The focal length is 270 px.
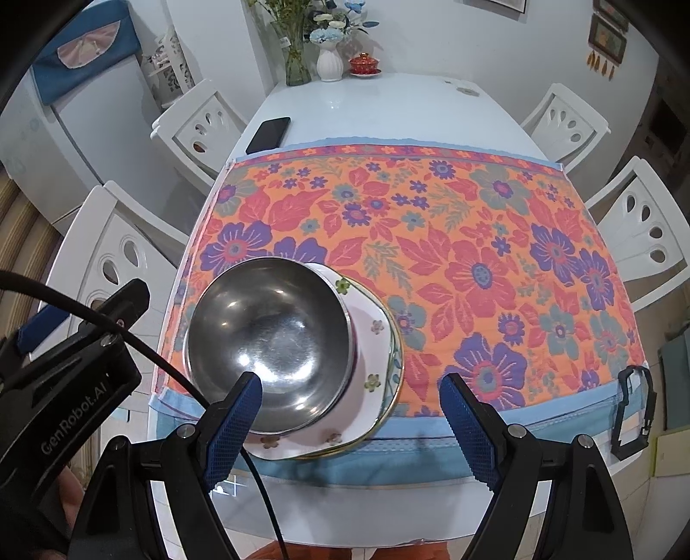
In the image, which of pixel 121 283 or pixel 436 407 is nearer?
pixel 436 407

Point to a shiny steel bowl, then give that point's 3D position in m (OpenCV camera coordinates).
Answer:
(271, 344), at (-0.055, 0.028, 0.186)

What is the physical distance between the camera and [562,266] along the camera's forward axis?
1.004ft

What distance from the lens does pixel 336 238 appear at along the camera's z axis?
1.141 ft

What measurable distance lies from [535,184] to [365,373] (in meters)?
0.490

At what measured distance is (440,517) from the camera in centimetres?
20.6

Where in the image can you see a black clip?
(632,409)

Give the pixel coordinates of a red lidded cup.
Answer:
[365,65]

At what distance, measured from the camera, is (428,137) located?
466 mm

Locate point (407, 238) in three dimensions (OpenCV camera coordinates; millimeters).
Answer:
(80, -91, 341)

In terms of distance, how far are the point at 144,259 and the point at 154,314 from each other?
0.349 ft

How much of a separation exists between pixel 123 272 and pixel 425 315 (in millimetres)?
483

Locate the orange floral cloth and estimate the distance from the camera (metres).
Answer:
(453,241), 0.334 metres

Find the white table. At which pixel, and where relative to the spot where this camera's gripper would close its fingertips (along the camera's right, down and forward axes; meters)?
[387,107], offset (0.104, -0.552, 0.415)

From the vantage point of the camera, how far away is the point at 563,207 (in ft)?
1.175

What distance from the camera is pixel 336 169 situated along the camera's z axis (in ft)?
1.350

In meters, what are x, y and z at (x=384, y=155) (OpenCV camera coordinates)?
(0.067, -0.274, 0.426)

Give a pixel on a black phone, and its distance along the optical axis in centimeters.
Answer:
[268, 135], 50.0 centimeters

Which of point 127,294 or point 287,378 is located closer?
point 127,294

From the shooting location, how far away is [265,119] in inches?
22.24

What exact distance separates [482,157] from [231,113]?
0.721 meters

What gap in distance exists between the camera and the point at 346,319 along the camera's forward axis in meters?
0.161

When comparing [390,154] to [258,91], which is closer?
[390,154]
